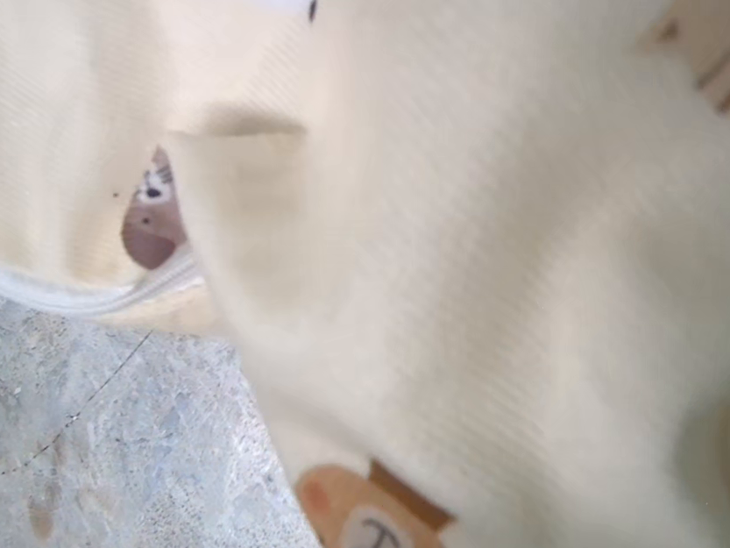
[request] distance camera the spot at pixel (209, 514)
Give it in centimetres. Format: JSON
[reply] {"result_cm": 16.6}
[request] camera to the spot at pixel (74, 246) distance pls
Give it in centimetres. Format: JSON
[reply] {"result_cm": 12.8}
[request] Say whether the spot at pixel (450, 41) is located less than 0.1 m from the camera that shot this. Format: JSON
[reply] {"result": true}
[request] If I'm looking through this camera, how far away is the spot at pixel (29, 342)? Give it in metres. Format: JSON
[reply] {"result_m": 0.195}
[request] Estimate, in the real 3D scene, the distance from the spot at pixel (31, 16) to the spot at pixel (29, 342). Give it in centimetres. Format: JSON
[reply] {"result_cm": 11.3}
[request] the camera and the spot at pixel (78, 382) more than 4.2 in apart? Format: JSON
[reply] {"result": true}
